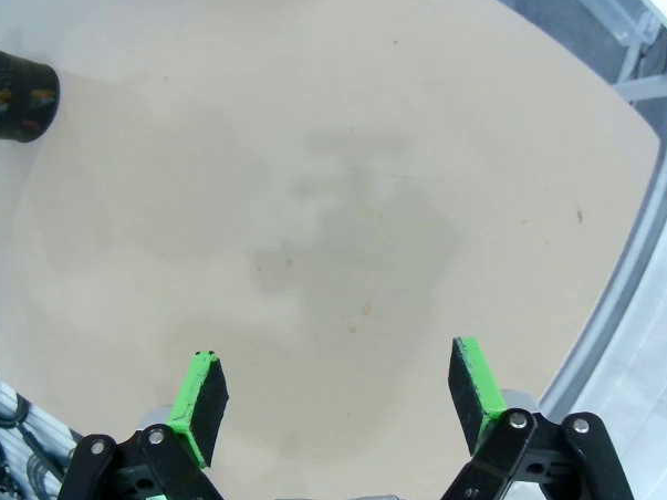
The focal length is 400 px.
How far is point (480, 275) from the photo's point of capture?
34.7cm

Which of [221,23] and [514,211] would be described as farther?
[514,211]

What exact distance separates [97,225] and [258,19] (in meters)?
0.230

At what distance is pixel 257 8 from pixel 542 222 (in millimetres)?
320

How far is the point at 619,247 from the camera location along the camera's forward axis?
0.350 metres

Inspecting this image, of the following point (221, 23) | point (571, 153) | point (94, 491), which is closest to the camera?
point (94, 491)

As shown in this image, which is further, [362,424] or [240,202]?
[362,424]

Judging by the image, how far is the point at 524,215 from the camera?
1.113 feet

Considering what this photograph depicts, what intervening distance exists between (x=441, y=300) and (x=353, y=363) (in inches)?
3.86

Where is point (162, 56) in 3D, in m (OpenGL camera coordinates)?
(-0.149, 0.169, -0.301)

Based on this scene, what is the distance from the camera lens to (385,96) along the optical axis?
0.317m

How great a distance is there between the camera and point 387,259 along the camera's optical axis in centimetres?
34.0

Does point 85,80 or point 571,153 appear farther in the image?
point 571,153

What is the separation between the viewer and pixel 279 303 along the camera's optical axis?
0.342m

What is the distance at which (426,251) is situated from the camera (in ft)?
1.116

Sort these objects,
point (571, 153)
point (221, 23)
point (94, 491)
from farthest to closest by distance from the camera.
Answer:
point (571, 153) → point (221, 23) → point (94, 491)

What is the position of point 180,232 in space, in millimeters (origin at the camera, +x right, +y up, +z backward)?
(-131, 15, -327)

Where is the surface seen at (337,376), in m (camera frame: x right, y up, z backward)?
(0.004, -0.116, -0.356)

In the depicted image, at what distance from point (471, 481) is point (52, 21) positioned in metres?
0.469

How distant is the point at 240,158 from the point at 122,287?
16.0cm

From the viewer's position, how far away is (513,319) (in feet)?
1.168

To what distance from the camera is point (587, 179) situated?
33.5cm

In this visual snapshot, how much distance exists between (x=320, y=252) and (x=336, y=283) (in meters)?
0.030
